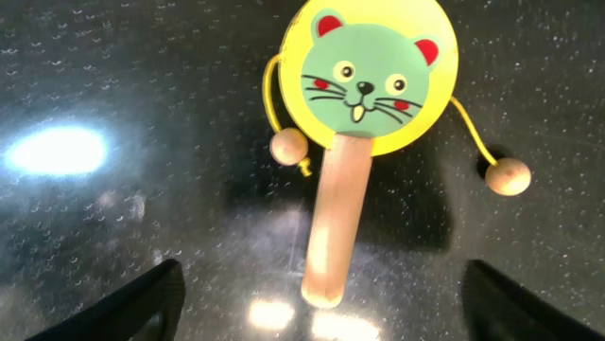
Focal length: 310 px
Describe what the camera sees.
A toy rattle drum with a wooden handle lies on a dark, shiny speckled surface. Its round yellow face shows a green cartoon animal with whiskers and red ears, and a wooden bead hangs from a yellow string on each side. Bright light reflects off the surface, and blurry dark shapes, likely the gripper's fingers, show at the lower corners.
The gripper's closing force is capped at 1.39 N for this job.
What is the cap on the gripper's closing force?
1.39 N
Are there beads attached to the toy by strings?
Yes, two wooden beads.
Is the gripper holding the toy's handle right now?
No, it isn't.
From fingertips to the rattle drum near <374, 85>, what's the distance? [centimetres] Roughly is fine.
6
